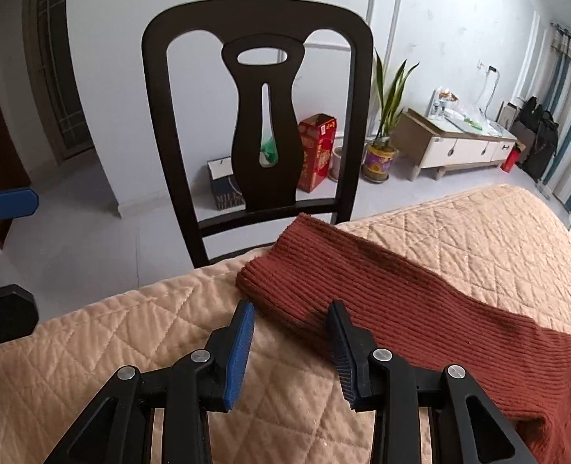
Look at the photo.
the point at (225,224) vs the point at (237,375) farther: point at (225,224)
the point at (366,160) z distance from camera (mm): 1394
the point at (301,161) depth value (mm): 468
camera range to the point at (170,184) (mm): 385
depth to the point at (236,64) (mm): 333
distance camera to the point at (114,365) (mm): 96
